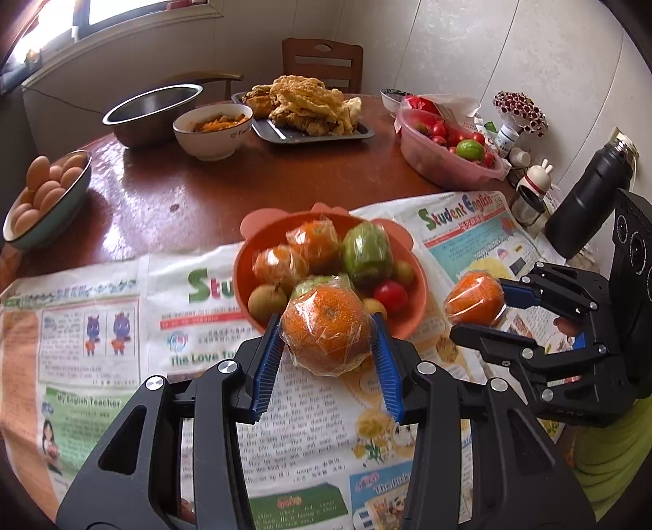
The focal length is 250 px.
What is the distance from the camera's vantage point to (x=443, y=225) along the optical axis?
0.298 metres

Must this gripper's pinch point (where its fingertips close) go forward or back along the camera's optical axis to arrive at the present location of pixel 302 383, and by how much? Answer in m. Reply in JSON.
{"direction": "forward", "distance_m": 0.032}

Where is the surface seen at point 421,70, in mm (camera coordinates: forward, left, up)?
(750, -388, 774)

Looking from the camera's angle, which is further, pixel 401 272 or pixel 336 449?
pixel 401 272

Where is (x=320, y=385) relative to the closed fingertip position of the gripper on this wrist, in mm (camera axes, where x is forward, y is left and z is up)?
(34, 3, -54)

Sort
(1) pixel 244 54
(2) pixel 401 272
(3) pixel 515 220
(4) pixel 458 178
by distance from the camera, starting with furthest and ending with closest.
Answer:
1. (1) pixel 244 54
2. (3) pixel 515 220
3. (4) pixel 458 178
4. (2) pixel 401 272

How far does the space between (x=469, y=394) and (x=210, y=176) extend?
331 millimetres

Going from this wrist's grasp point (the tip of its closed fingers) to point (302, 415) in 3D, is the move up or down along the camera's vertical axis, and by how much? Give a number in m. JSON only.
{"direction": "down", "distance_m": 0.071}

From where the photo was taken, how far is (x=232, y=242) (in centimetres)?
22.8

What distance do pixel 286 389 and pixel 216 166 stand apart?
28.5 cm

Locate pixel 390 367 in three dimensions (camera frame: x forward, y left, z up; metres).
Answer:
(0.083, -0.023, -0.038)

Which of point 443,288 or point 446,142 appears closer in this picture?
point 443,288

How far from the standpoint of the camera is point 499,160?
1.124ft

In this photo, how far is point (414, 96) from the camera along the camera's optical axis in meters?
0.413

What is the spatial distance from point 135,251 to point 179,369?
5.23 inches

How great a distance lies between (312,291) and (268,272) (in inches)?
2.90

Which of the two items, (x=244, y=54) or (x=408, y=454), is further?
(x=244, y=54)

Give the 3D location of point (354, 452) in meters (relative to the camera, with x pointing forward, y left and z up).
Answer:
(0.137, -0.020, -0.133)

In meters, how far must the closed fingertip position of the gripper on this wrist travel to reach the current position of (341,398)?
0.071

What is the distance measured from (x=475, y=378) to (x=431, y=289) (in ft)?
0.326

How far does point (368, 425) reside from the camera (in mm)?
150

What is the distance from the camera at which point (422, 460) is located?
0.142ft

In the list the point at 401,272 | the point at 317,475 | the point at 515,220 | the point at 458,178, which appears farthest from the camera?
the point at 515,220

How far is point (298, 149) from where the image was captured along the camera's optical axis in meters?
0.352

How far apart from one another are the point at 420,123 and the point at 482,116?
1.730 ft

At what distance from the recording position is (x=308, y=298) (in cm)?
10.6

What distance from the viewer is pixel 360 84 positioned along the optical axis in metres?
1.004
